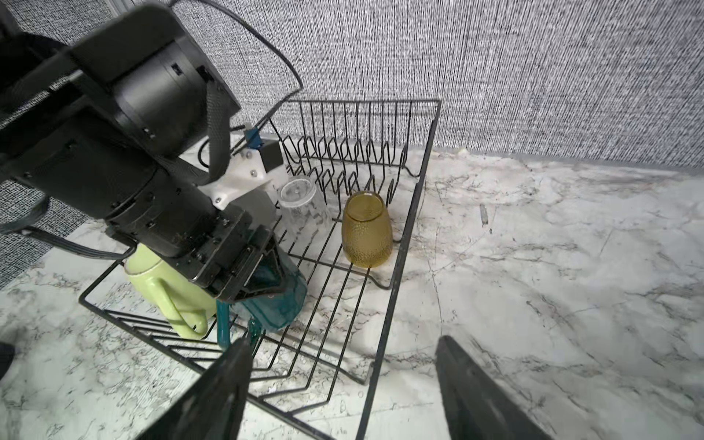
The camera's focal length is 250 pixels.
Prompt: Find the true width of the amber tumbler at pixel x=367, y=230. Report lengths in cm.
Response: Maybe 7 cm.

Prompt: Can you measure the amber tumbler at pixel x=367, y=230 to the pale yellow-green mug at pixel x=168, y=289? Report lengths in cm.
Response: Just about 24 cm.

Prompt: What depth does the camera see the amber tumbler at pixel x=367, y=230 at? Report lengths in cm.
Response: 30 cm or so.

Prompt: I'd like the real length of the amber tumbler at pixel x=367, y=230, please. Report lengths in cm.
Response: It's about 10 cm long.

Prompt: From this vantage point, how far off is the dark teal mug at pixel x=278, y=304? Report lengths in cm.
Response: Around 26 cm.

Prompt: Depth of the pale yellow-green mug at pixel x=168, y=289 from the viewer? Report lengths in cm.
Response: 28 cm from the camera.

